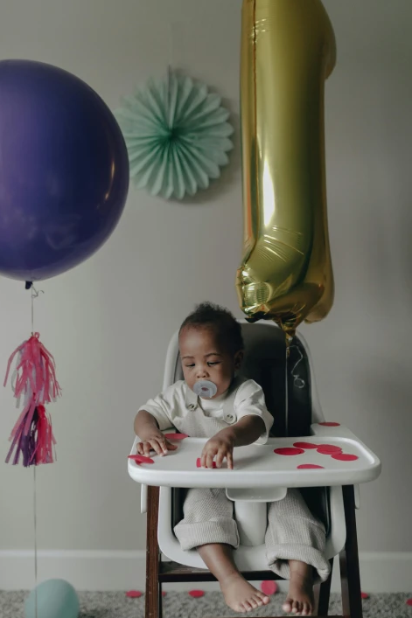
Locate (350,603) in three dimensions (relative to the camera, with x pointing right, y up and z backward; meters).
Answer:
(0.27, -0.56, -1.23)

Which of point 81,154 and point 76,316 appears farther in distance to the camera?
point 76,316

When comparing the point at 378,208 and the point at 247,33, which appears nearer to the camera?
the point at 247,33

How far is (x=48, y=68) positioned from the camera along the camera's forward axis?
127 cm

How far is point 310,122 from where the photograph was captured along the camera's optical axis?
127cm

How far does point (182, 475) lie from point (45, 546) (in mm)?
1041

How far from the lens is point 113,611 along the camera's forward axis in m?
1.79

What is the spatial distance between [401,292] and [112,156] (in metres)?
0.98

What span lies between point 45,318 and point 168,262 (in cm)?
40

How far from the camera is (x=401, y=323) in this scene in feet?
6.14

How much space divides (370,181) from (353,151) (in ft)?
0.32

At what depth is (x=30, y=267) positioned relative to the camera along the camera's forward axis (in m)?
1.27

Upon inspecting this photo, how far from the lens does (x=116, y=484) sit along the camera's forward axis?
75.9 inches

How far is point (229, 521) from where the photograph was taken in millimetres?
1266

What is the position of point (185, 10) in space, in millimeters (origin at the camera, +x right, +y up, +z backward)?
(-61, 867, -1871)

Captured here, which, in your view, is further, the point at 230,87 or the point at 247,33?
the point at 230,87

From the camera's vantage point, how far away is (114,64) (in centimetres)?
189

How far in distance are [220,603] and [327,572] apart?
2.39ft

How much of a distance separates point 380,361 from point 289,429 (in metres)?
0.52

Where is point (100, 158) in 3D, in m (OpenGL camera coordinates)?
(-0.20, 0.29, -1.25)

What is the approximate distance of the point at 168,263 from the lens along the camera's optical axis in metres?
1.90
